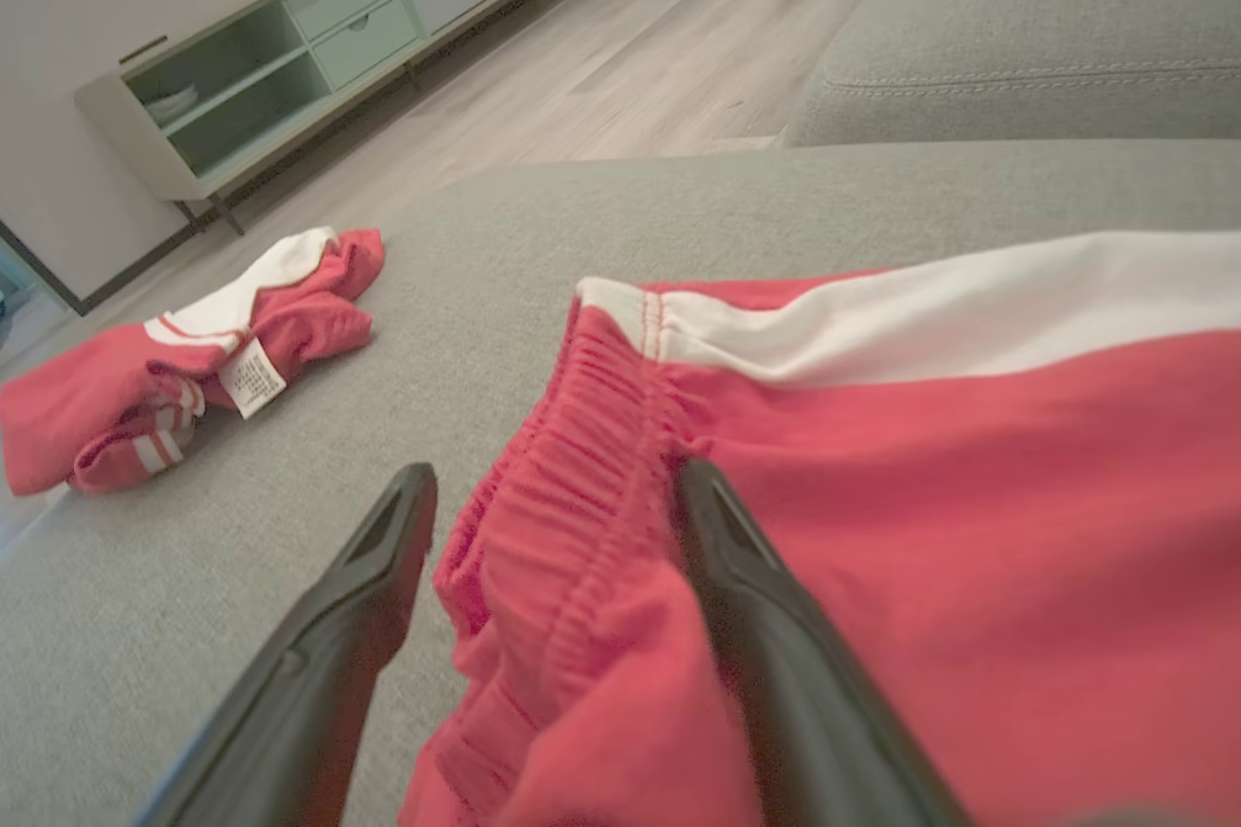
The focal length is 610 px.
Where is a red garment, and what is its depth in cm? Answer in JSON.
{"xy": [130, 395], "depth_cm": 24.6}
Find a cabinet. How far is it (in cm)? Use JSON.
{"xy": [313, 51], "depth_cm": 184.5}
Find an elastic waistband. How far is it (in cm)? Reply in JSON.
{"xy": [560, 518], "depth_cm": 9.0}
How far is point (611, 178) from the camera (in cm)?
34.0
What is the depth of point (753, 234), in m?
0.236
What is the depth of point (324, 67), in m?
1.885
